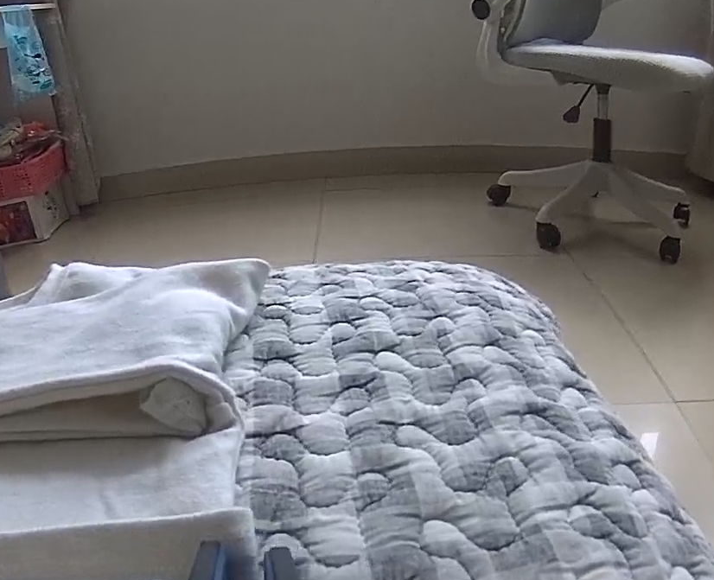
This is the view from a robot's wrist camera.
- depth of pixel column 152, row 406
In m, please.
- About 0.209 m from the camera.
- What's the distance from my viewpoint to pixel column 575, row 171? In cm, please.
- Approximately 164.8 cm.
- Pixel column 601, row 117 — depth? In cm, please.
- The depth is 154.4 cm.
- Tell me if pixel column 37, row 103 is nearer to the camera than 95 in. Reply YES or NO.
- YES
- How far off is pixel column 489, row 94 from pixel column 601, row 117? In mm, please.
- Around 535 mm, point to point.
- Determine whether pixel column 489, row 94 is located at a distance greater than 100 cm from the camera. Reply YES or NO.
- YES
